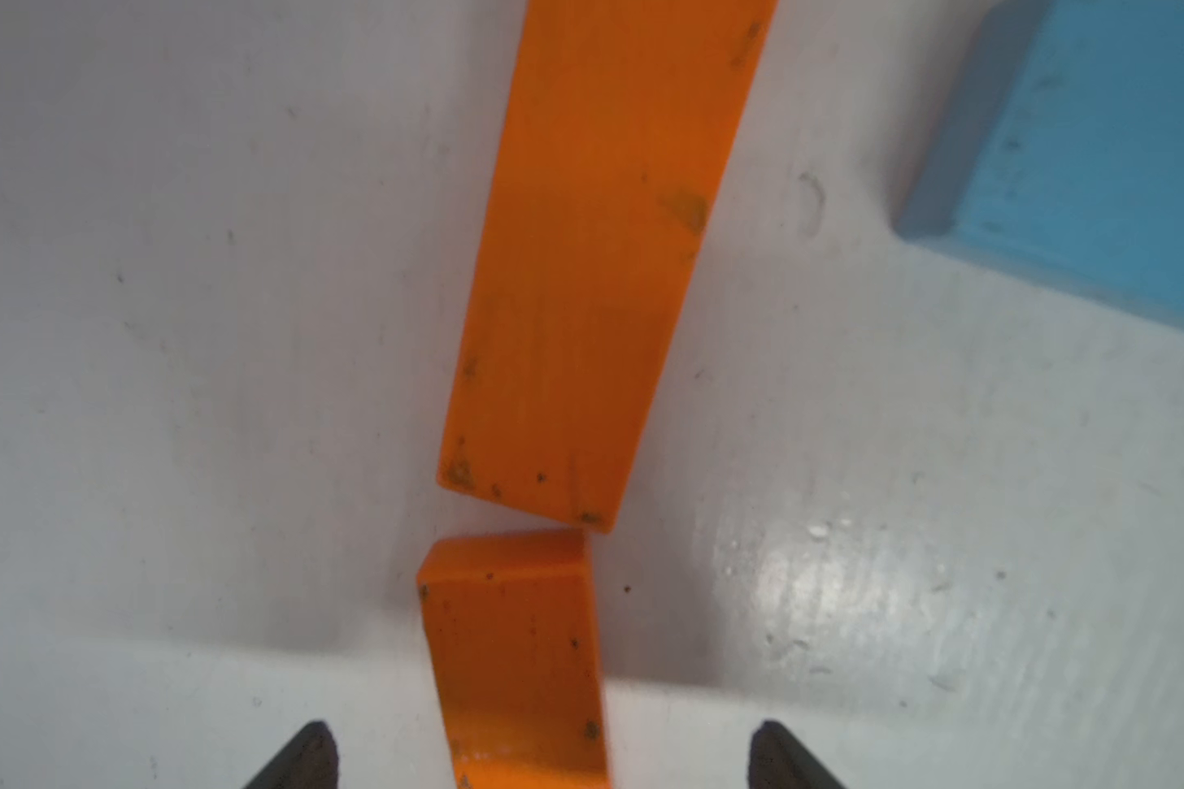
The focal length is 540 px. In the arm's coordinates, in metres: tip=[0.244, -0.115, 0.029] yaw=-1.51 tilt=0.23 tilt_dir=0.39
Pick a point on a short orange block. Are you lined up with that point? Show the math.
Short orange block: pixel (514, 668)
Spot straight below the gripper: (519, 736)
Error right in the image ~ -0.001 m
Error up in the image ~ 0.013 m
Image right, in the arm's axes = (cos(yaw), sin(yaw)) = (cos(-1.51), sin(-1.51)) = (0.061, -0.998)
Image up, in the arm's axes = (-sin(yaw), cos(yaw)) = (0.998, 0.061)
Move = error right * image right + error up * image up = -0.001 * (0.061, -0.998) + 0.013 * (0.998, 0.061) = (0.013, 0.002) m
New position = tip + move = (0.244, -0.115) + (0.013, 0.002) = (0.257, -0.113) m
Distance to move = sqrt(0.013**2 + 0.002**2) = 0.013 m
Lined up (within 0.02 m)? 0.013 < 0.02, so yes
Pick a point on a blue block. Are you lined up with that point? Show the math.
Blue block: pixel (1110, 143)
Spot straight below the gripper: (519, 736)
Error right in the image ~ 0.070 m
Error up in the image ~ 0.088 m
Image right, in the arm's axes = (cos(yaw), sin(yaw)) = (cos(-1.51), sin(-1.51)) = (0.061, -0.998)
Image up, in the arm's axes = (-sin(yaw), cos(yaw)) = (0.998, 0.061)
Move = error right * image right + error up * image up = 0.070 * (0.061, -0.998) + 0.088 * (0.998, 0.061) = (0.092, -0.064) m
New position = tip + move = (0.244, -0.115) + (0.092, -0.064) = (0.336, -0.179) m
Distance to move = sqrt(0.092**2 + (-0.064)**2) = 0.112 m
Lined up (within 0.02 m)? 0.112 >= 0.02, so no
